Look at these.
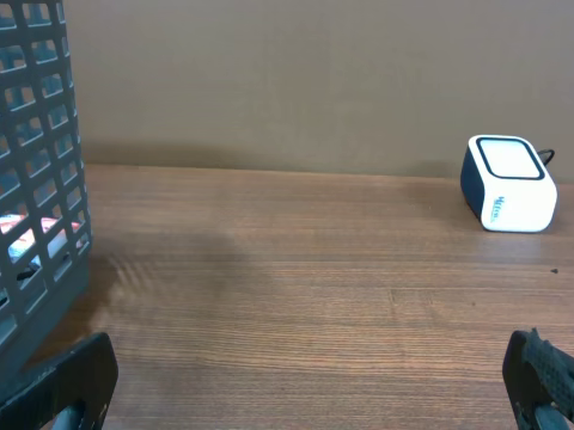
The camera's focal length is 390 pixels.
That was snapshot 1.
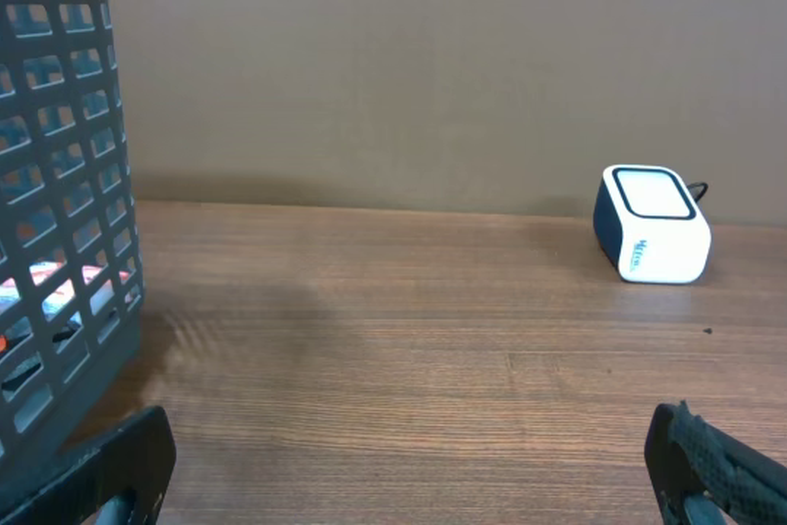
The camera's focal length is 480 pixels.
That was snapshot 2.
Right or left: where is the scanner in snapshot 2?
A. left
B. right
B
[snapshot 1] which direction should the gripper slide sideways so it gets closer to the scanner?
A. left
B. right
B
